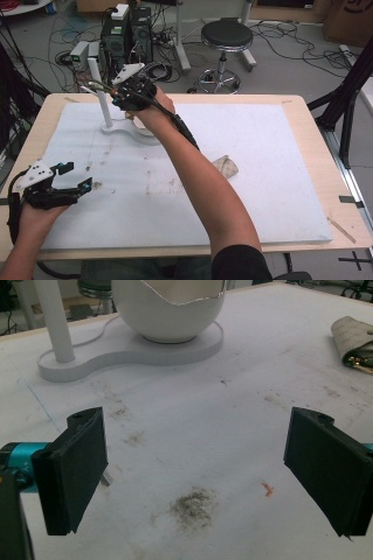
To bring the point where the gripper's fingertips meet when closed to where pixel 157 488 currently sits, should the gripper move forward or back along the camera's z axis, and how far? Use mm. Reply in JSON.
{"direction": "forward", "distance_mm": 59}

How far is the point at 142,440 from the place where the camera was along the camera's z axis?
0.676 ft

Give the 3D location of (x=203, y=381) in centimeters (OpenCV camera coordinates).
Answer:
(1.8, -4.2, 27.9)

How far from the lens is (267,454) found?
0.669ft

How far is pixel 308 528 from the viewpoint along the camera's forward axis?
0.159m

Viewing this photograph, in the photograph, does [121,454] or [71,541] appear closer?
[71,541]

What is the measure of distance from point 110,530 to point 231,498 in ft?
0.262

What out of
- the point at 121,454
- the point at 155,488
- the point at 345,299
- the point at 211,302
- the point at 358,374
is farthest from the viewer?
the point at 345,299

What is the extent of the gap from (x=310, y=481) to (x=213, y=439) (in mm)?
125

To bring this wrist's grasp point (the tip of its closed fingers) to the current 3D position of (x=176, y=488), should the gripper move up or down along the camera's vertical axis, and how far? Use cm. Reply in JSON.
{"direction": "down", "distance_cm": 3.9}

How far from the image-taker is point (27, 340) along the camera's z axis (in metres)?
0.333

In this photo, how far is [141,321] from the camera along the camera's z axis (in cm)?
28.1

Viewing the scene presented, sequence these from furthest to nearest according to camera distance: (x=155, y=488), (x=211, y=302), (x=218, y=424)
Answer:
(x=211, y=302)
(x=218, y=424)
(x=155, y=488)

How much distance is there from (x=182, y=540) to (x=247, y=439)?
0.103m

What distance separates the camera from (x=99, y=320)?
41.2 centimetres

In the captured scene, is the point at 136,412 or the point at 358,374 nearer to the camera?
the point at 136,412

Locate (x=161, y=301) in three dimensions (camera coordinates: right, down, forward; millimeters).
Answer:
(-26, -121, 257)

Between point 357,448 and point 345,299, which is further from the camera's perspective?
point 345,299

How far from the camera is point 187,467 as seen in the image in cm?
18.9

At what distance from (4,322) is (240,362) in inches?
91.74

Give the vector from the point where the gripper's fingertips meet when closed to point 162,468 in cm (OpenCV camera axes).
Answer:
(-2.2, 2.8, 7.2)

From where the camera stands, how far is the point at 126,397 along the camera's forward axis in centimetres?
24.9

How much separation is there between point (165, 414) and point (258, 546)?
0.131m

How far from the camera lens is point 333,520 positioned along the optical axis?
0.257ft

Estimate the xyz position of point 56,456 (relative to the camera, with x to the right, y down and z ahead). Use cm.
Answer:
(-3.4, 1.0, 6.4)

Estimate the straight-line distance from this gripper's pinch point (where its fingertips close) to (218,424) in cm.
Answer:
11.6
